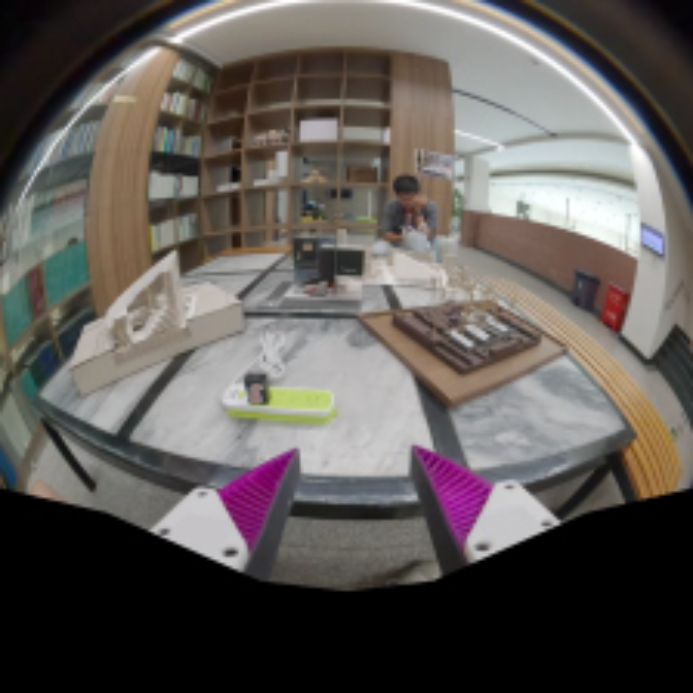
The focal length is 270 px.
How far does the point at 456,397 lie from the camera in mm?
484

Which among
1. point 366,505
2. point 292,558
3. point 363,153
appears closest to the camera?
point 366,505

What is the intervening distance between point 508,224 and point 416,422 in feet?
22.18

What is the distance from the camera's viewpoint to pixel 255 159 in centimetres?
271.1

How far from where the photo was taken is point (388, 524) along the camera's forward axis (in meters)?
0.70

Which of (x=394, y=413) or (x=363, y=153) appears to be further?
(x=363, y=153)

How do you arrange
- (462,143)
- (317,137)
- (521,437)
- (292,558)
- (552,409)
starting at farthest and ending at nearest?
1. (462,143)
2. (317,137)
3. (292,558)
4. (552,409)
5. (521,437)

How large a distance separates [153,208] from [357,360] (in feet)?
8.98

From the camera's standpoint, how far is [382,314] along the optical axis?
848 millimetres

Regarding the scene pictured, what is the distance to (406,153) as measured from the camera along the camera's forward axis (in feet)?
7.64

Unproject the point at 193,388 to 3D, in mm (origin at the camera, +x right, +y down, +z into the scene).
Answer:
(-329, 91, 508)

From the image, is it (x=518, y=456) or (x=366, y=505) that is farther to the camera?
(x=518, y=456)

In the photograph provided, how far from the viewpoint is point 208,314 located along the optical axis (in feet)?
2.13

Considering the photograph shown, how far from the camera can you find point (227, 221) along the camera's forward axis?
3.32m

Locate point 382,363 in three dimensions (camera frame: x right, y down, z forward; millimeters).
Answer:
(81, 41, 621)

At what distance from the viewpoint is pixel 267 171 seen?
122.33 inches

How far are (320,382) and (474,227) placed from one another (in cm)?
740.3

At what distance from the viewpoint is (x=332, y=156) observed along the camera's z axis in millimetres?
2878

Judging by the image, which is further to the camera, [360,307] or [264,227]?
[264,227]

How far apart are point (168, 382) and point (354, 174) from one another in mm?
3249

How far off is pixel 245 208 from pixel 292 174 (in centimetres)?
68.0

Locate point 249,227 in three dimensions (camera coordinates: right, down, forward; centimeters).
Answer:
(-118.1, -142.8, 289.5)

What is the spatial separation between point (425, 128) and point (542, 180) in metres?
4.71
